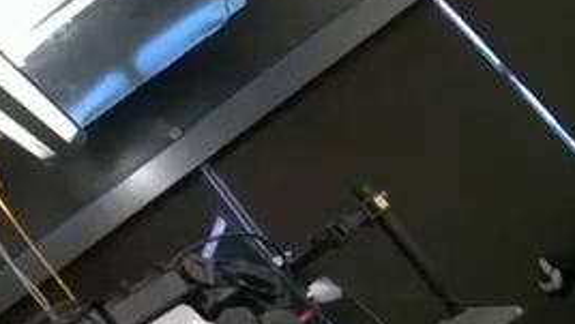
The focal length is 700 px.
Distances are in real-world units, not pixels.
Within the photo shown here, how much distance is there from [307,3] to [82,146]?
1.391 m

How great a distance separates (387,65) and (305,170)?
65.4 cm

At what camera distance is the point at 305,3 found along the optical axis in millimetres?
3672

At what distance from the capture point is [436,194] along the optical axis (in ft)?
11.231

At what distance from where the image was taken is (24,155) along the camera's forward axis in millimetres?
3652

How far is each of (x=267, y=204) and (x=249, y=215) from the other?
101mm

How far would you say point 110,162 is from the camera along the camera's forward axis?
141.73 inches

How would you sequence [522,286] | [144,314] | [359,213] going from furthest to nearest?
[522,286], [359,213], [144,314]

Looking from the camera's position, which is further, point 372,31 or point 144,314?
point 372,31

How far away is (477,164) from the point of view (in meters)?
3.435

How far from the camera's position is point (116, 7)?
3.111 metres

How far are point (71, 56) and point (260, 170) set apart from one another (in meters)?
1.071

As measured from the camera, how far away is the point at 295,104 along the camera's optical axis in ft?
11.717

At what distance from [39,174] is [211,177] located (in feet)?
3.112

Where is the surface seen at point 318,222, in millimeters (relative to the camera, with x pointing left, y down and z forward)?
(-142, 299, 3449)

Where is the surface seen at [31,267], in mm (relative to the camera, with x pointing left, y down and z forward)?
(1359, 555, 3518)

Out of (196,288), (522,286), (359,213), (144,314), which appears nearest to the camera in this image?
(144,314)

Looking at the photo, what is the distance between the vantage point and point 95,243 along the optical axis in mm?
3506

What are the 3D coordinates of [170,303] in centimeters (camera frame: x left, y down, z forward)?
(12.4, 15.0, 71.7)

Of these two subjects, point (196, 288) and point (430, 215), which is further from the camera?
point (430, 215)

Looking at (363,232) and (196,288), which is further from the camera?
(363,232)

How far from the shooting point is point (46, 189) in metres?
3.601

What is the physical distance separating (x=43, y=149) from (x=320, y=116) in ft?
4.551
